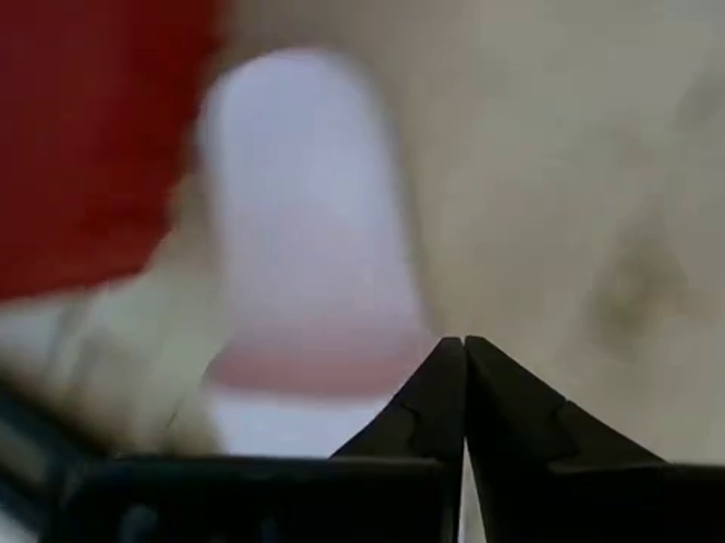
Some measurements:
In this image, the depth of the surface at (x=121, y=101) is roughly 20.7 centimeters.
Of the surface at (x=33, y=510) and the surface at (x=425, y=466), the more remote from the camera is the surface at (x=33, y=510).
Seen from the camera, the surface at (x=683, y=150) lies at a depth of 18.5 centimeters.
